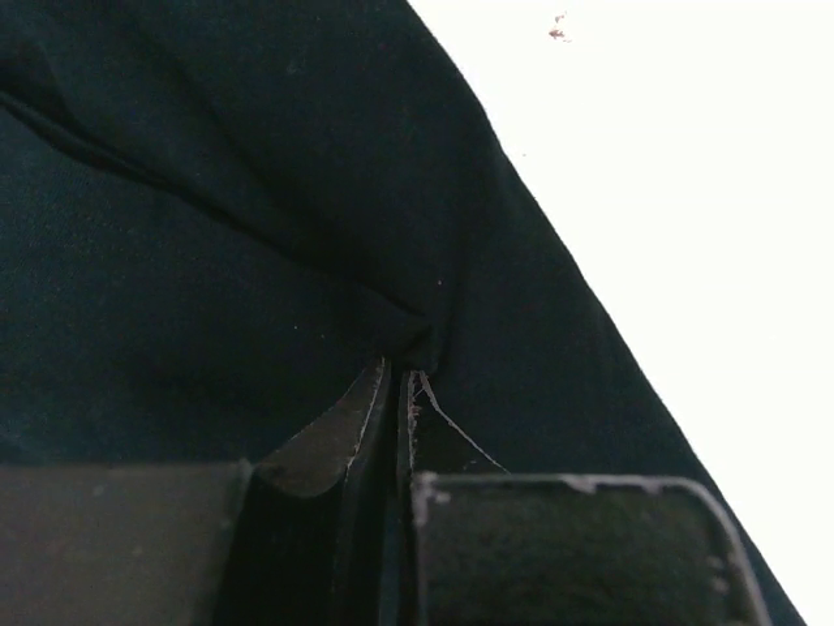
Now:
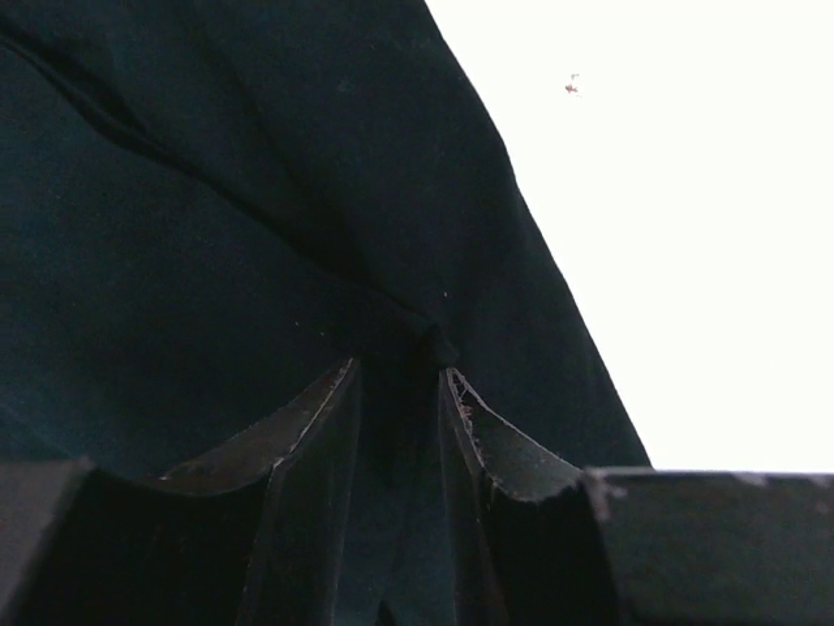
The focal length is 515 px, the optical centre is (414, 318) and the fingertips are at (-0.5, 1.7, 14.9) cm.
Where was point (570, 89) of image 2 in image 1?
[555, 34]
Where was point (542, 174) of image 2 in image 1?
[532, 131]
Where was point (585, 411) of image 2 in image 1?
[603, 393]
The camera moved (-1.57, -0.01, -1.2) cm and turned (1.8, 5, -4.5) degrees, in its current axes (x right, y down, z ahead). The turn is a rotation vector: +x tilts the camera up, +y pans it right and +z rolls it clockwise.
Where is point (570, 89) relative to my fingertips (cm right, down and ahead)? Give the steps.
Match in image 1: (555, 34)
Lens distortion: small
With the camera's turn undone = (555, 34) rotated by (-1.8, -5, 4.5) degrees = (526, 70)
Shift in x = 526 - 570 = -44 px
Pixels from centre = 526 - 414 = 112 px
Depth = (focal length * move right - pixels from centre * move ahead) / shift = (515 * (-1.57) - 112 * (-1.2)) / (-44) = (-808.55 - (-134.4)) / (-44) = -674.15 / (-44) = 15.3 cm
Right of the camera = (x - centre x) * depth / focal length = (570 - 414) * 15.3 / 515 = 4.6 cm
Down from the camera = (y - centre y) * depth / focal length = (89 - 318) * 15.3 / 515 = -6.8 cm
From the fingertips = (right, down, depth) - fingertips = (4.6, -6.8, 15.3) - (-0.5, 1.7, 14.9) = (5.1, -8.5, 0.4) cm
Would the fingertips close on that exact spot? no
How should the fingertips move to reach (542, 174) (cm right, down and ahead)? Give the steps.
Match in image 1: (532, 131)
Lens distortion: small
With the camera's turn undone = (532, 131) rotated by (-1.8, -5, 4.5) degrees = (498, 160)
Shift in x = 498 - 542 = -44 px
Pixels from centre = 498 - 414 = 84 px
Depth = (focal length * move right - pixels from centre * move ahead) / shift = (515 * (-1.57) - 84 * (-1.2)) / (-44) = (-808.55 - (-100.8)) / (-44) = -707.75 / (-44) = 16.1 cm
Right of the camera = (x - centre x) * depth / focal length = (542 - 414) * 16.1 / 515 = 4.0 cm
Down from the camera = (y - centre y) * depth / focal length = (174 - 318) * 16.1 / 515 = -4.5 cm
From the fingertips = (right, down, depth) - fingertips = (4.0, -4.5, 16.1) - (-0.5, 1.7, 14.9) = (4.5, -6.2, 1.2) cm
Would the fingertips close on that exact spot? no
